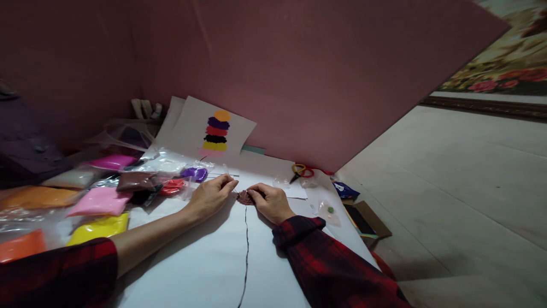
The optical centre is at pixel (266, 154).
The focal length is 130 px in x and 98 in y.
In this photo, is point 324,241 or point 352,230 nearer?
point 324,241

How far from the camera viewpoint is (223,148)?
462 millimetres

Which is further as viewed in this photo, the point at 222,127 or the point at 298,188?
the point at 222,127

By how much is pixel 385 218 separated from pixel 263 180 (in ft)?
4.710

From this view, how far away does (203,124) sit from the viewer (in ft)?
1.404

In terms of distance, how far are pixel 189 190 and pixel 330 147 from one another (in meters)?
0.490

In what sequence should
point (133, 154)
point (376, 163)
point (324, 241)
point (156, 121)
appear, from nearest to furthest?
1. point (324, 241)
2. point (133, 154)
3. point (156, 121)
4. point (376, 163)

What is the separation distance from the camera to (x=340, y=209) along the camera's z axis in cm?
38.2

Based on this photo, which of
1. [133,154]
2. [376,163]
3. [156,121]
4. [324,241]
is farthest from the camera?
[376,163]

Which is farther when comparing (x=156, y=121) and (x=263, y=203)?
(x=156, y=121)

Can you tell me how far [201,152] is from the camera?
41.7 cm

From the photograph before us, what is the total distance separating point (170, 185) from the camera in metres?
0.282

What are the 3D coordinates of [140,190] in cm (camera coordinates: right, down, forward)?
(-21.9, 8.4, 23.4)

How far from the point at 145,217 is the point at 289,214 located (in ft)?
0.847

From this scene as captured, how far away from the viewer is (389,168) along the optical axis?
1268mm

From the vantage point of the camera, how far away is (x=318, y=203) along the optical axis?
1.252ft

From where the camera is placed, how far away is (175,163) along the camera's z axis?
13.10 inches

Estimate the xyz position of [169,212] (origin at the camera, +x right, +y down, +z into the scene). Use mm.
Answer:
(-182, 144, 250)

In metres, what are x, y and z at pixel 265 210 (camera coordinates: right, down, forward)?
(-0.004, 0.151, 0.271)

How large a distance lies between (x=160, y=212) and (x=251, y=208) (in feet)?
0.558

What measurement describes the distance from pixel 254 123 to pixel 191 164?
25.4 cm

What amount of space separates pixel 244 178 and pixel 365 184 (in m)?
1.490

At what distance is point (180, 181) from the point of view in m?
0.294
